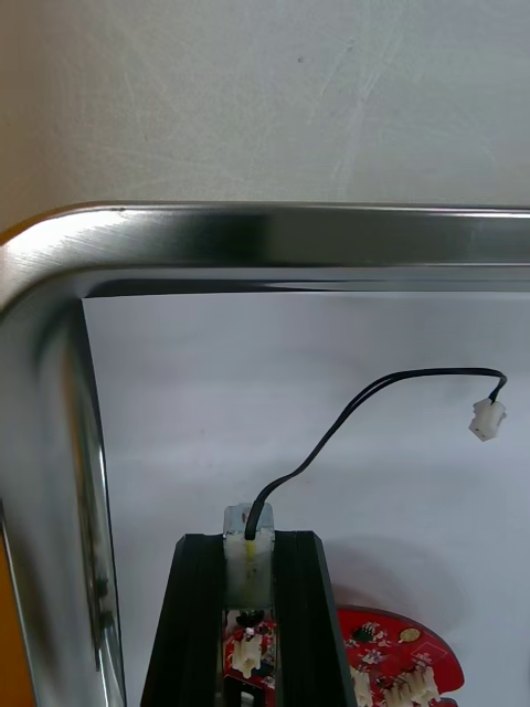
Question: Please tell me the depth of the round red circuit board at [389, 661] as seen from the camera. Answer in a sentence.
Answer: The round red circuit board at [389, 661] is at a depth of 5.4 inches.

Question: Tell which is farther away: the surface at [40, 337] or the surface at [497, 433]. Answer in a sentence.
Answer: Checking the surface at [40, 337] against the surface at [497, 433], the farther from the camera turns out to be the surface at [497, 433].

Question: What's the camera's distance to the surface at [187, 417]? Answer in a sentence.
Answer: The camera sees the surface at [187, 417] at a depth of 4.7 inches.

